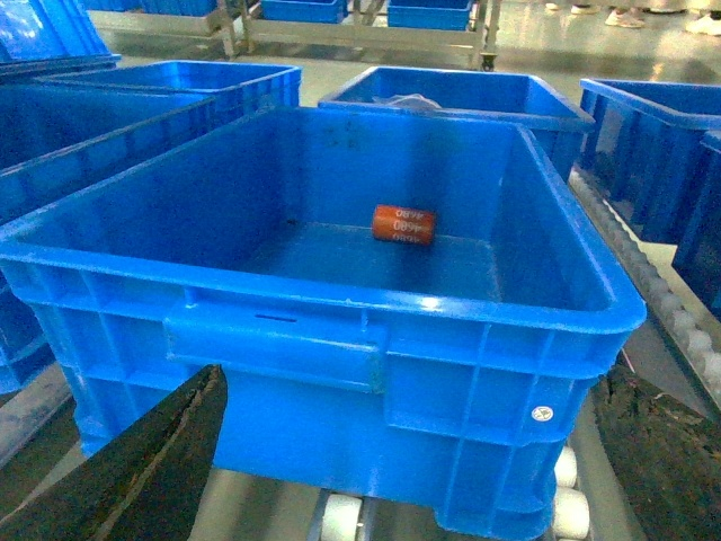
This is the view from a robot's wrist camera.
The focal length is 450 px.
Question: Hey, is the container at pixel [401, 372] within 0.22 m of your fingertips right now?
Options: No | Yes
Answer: Yes

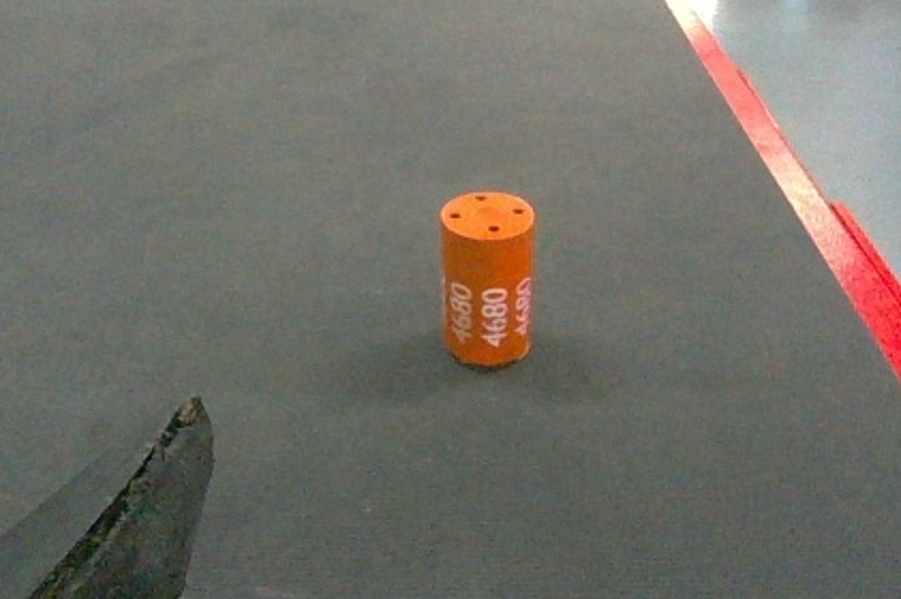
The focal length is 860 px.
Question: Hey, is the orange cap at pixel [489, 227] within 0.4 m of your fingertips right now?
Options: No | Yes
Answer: Yes

